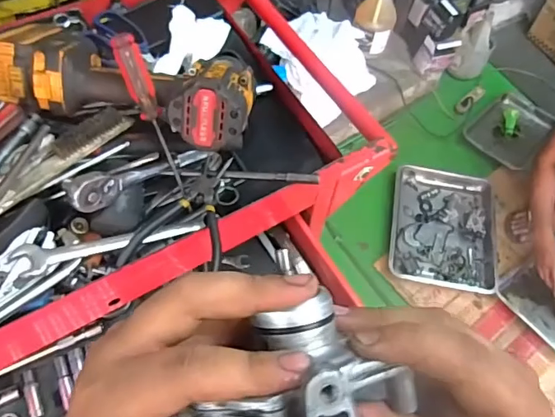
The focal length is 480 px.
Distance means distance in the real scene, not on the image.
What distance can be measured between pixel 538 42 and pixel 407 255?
4.066 ft

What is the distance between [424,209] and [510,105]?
24.23 inches

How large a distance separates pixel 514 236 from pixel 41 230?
157.1 cm

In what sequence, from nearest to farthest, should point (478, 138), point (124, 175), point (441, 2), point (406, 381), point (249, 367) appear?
point (249, 367) → point (406, 381) → point (124, 175) → point (441, 2) → point (478, 138)

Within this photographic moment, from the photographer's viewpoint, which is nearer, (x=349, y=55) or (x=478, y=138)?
(x=349, y=55)

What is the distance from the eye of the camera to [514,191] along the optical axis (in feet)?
5.698

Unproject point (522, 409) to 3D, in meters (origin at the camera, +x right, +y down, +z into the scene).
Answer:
(0.100, 0.081, 0.195)

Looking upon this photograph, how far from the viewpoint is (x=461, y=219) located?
1.642m

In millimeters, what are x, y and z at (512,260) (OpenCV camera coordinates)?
(769, 168, 1571)

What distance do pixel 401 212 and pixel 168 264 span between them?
1189 millimetres

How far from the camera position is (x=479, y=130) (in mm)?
1896

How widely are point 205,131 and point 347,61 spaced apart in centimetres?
119.7

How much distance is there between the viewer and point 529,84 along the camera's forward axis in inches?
87.73

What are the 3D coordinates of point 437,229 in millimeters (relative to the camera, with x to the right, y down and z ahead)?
(545, 72, 1635)

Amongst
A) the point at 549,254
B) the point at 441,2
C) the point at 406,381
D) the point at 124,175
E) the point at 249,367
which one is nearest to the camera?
the point at 249,367

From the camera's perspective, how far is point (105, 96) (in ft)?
1.700

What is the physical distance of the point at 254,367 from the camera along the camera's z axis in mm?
177

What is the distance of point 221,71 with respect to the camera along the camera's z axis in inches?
19.71

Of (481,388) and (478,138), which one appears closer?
(481,388)

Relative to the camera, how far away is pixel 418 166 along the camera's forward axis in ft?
5.745

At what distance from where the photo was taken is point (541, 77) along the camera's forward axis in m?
2.158

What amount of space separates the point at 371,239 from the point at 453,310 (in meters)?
0.333

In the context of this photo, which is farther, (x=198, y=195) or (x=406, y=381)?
(x=198, y=195)
